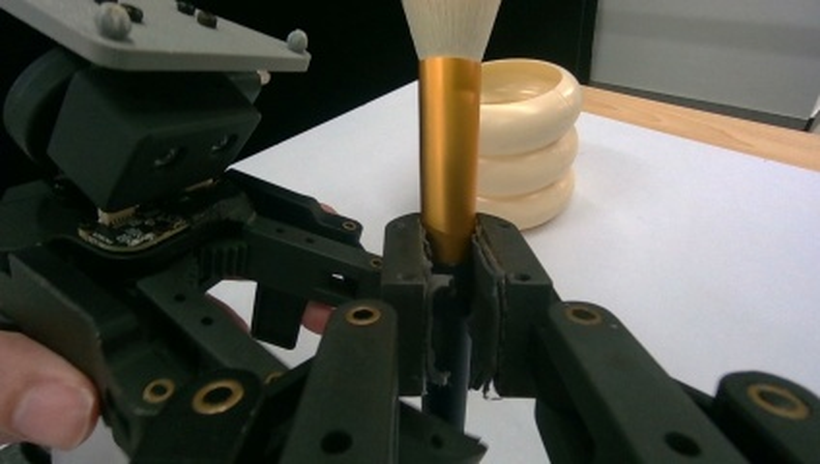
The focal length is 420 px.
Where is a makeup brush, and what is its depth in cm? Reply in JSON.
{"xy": [451, 24], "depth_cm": 8.2}
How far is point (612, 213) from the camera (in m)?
0.31
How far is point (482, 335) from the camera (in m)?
0.08
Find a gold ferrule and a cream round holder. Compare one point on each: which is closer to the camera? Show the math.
Gold ferrule: pixel (447, 74), depth ≈ 8.5 cm
Cream round holder: pixel (542, 130), depth ≈ 25.7 cm
Compare the depths: 8.5 < 25.7
Answer: gold ferrule
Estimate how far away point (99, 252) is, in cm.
10.6
